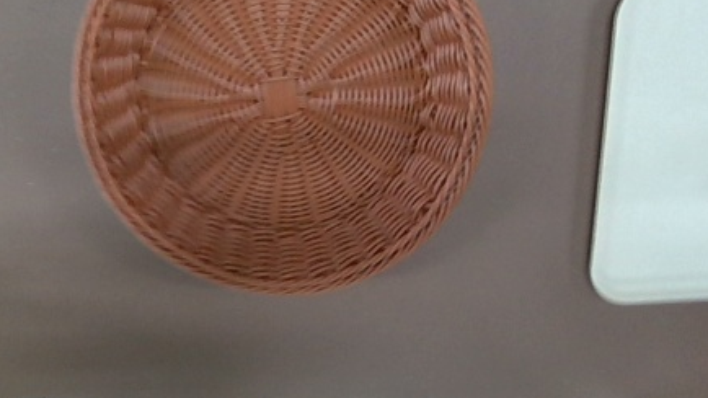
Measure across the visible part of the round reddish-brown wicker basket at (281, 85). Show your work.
True span ~ 28.7 cm
Edges: (77, 65), (490, 102)
Span in pixels = sqrt((490 - 77)**2 + (102 - 65)**2) = 415 px
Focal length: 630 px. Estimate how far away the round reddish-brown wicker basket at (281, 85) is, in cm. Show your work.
Distance from the camera = focal length * true span / span in pixels = 630 * 28.7 / 415 = 43.6 cm
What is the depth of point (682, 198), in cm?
51.5
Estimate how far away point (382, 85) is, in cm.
48.0
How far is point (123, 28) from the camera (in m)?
0.449
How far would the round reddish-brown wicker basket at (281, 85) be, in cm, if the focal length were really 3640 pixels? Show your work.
Distance from the camera = focal length * true span / span in pixels = 3640 * 28.7 / 415 = 251.7 cm
